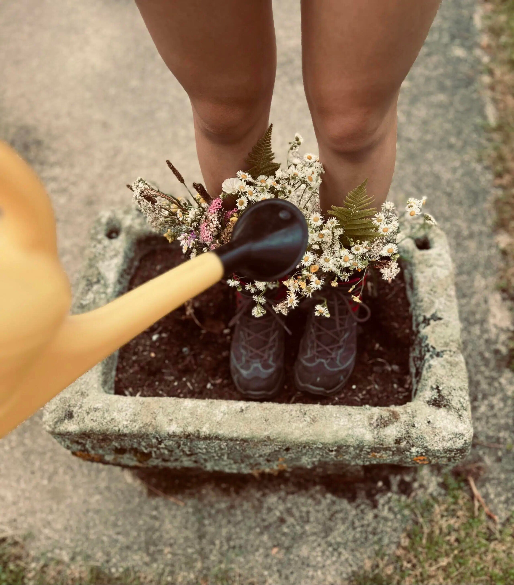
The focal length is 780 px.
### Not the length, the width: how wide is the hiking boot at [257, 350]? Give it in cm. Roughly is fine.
About 9 centimeters, judging by the image.

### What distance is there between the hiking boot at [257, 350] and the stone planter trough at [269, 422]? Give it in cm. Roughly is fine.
About 16 centimeters.

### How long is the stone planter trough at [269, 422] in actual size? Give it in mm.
Probably 680 millimeters.

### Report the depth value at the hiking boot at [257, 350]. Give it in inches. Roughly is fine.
The depth is 55 inches.

